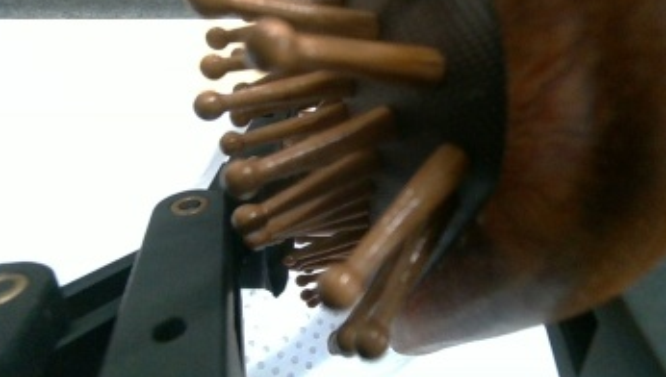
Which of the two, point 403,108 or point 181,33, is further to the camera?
point 181,33

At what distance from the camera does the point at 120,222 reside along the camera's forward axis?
22.5cm

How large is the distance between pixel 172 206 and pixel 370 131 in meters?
0.042

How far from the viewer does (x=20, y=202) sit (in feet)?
0.688

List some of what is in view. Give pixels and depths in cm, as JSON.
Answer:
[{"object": "peg bristles", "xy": [326, 141], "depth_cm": 7.5}, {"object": "basket", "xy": [312, 356], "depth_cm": 22.8}]

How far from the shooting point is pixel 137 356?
0.179ft

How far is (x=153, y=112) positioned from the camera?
0.894ft

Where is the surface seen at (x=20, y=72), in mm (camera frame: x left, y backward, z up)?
(194, -263, 72)

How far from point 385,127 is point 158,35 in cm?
30.6

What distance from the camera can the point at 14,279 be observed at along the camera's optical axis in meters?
0.067

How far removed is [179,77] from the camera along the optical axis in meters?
0.304

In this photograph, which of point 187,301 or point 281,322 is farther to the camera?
point 281,322

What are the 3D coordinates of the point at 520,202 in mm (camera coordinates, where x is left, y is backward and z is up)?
(-23, -50, -2)

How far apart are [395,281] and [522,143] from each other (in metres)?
0.029

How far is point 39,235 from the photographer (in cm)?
20.6

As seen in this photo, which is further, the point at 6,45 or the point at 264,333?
the point at 6,45

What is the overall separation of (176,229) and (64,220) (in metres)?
0.173

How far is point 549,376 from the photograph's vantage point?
0.291 metres
